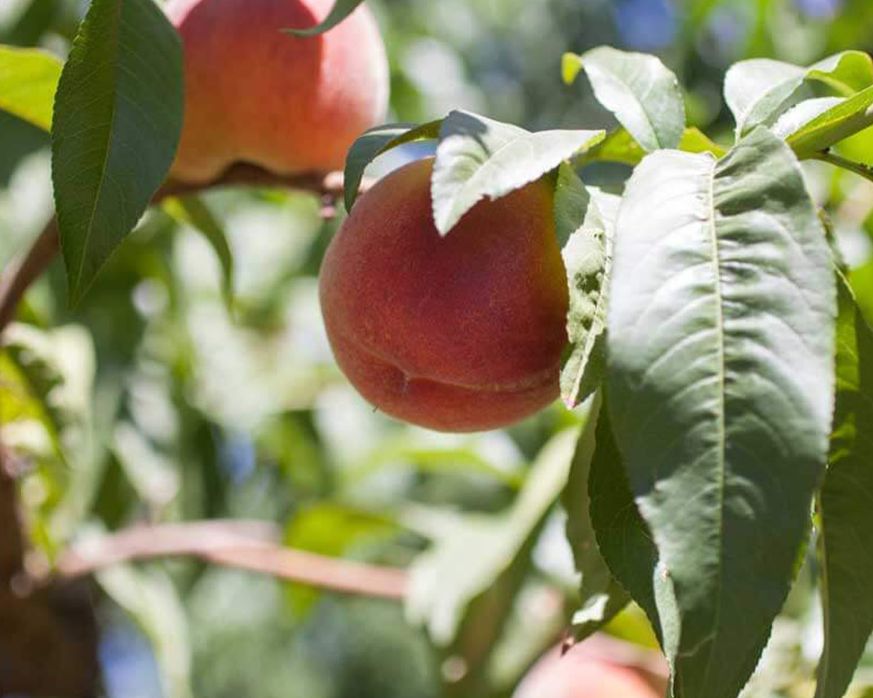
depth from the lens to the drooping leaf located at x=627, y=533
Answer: 50.8 cm
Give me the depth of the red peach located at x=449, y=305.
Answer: 53.2 cm
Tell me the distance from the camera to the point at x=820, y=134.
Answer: 53.9 cm
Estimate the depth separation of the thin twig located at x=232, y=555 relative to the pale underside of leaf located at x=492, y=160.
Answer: 43.9 cm
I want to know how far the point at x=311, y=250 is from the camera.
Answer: 122.0 cm
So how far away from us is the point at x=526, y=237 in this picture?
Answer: 52.9 cm
